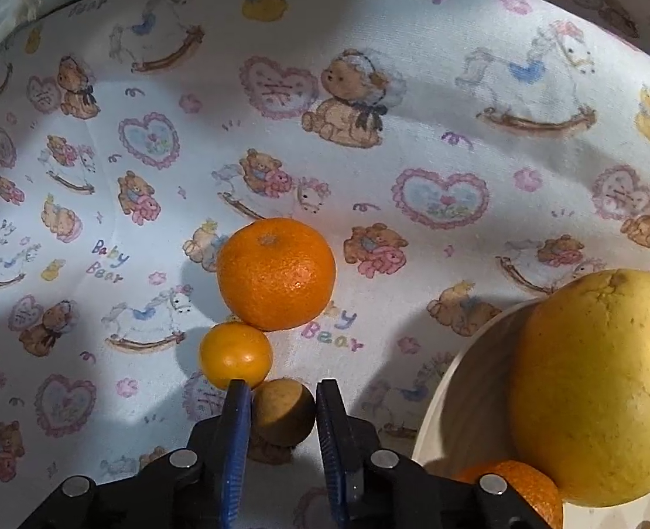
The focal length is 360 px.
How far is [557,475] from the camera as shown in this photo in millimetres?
83

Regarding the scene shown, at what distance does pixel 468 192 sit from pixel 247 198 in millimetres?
96

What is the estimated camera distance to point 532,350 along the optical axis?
0.110 meters

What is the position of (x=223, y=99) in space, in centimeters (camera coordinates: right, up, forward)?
(-3.7, 6.4, 12.5)

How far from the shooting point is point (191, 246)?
18.7 centimetres

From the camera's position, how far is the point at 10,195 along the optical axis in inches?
7.59

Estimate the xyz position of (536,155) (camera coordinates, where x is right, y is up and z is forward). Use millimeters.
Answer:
(72, 38, 103)

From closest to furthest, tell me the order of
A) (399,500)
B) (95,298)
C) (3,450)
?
(399,500) < (3,450) < (95,298)

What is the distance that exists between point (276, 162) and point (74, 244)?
153mm

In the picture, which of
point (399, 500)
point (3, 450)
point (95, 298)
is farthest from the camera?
point (95, 298)

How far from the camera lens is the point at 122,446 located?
11.5 centimetres

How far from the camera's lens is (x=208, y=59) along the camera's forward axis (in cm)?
11.2

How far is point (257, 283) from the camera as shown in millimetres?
135

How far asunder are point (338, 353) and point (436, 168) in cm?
8.7

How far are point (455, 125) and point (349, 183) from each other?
1.91 inches

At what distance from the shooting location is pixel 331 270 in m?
0.151

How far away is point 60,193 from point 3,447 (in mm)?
165

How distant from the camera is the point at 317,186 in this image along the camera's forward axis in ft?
0.475

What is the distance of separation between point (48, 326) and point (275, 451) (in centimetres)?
13.9

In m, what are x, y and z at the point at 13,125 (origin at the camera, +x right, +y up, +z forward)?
(-0.185, 0.093, 0.146)

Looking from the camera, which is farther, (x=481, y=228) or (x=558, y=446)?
(x=481, y=228)

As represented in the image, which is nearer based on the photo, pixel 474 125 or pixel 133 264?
pixel 474 125

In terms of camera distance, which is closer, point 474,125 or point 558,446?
point 558,446
